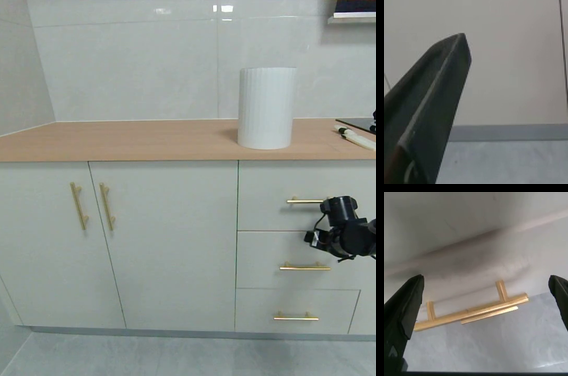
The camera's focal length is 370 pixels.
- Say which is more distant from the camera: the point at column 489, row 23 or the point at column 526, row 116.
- The point at column 526, row 116, by depth.
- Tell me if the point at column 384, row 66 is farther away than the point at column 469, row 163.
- no
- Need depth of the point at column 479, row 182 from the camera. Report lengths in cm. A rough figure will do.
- The depth is 96 centimetres.
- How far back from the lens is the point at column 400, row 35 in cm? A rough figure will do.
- About 81 centimetres from the camera.
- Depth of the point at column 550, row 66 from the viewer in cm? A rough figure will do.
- It's 78 centimetres away.
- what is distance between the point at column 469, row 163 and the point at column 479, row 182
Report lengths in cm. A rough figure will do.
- The distance is about 7 centimetres.
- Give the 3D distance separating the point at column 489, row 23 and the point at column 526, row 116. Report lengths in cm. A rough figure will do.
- Roughly 27 centimetres in a straight line.
